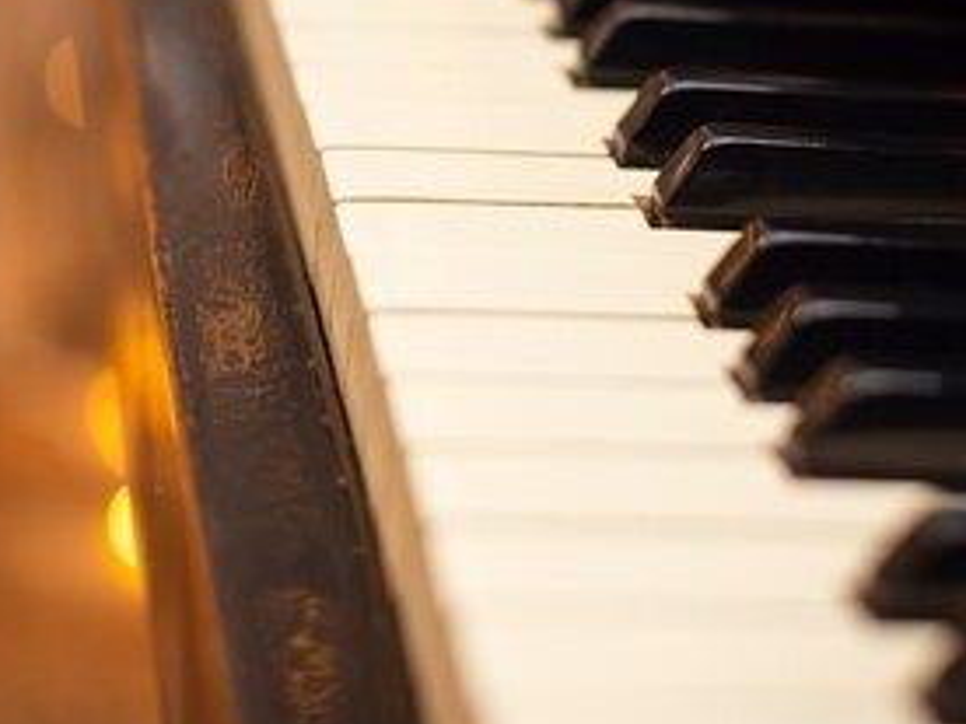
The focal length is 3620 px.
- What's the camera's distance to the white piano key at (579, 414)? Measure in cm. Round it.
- 46 cm.
